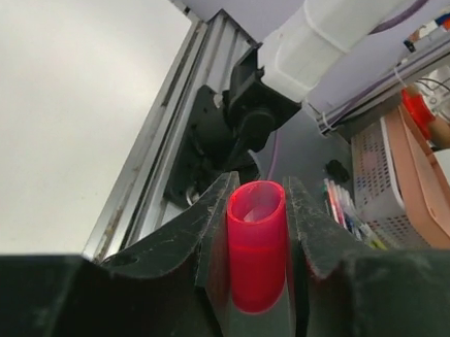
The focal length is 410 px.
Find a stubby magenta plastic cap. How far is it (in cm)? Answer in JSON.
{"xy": [256, 207], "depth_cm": 13.2}
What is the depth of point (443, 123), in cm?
159.4
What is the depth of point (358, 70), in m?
0.788
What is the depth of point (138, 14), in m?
0.543
